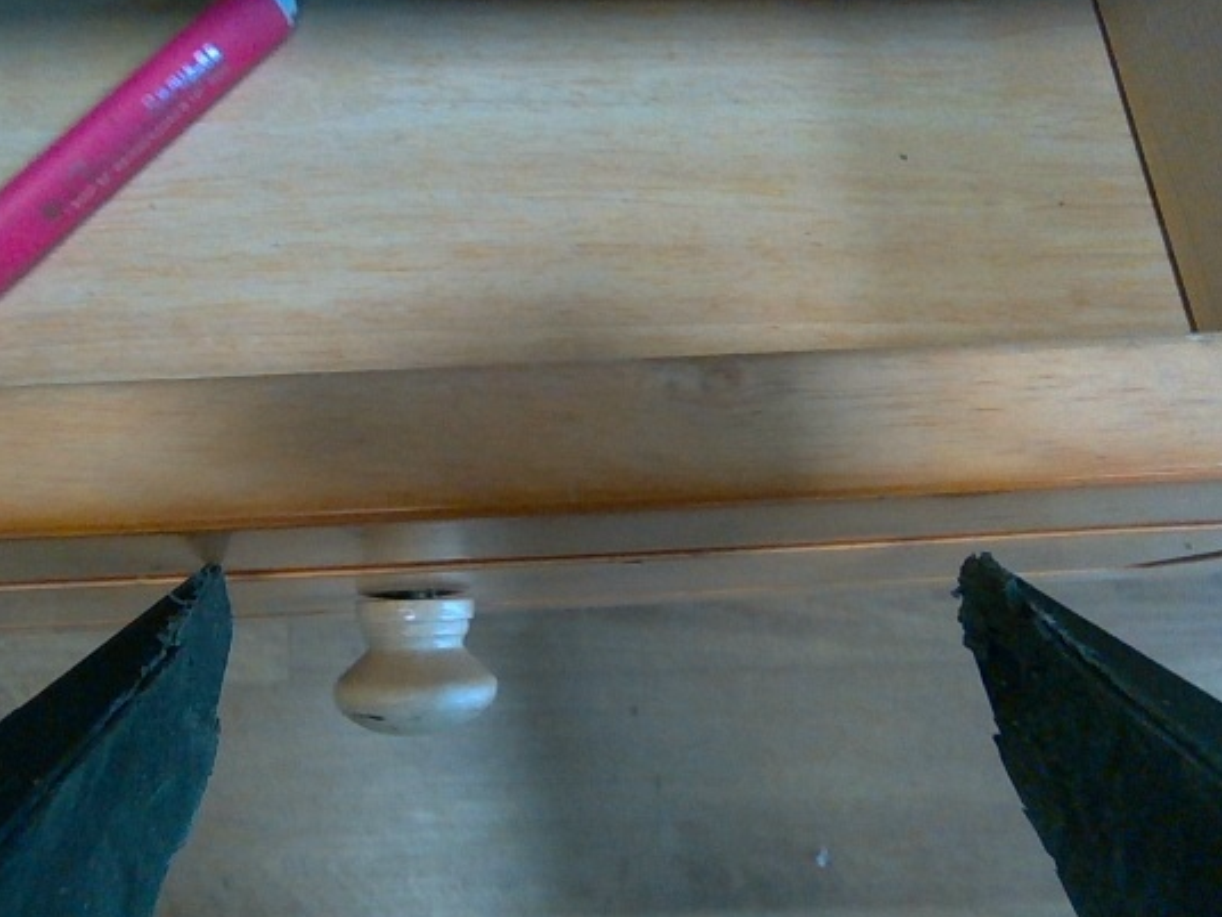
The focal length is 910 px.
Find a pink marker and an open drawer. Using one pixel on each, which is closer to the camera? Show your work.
Pink marker: pixel (76, 167), depth ≈ 19.6 cm
Open drawer: pixel (530, 443), depth ≈ 8.6 cm
Comparison: 8.6 < 19.6
Answer: open drawer
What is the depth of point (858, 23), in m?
0.216
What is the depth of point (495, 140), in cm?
20.8
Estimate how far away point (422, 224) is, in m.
0.202
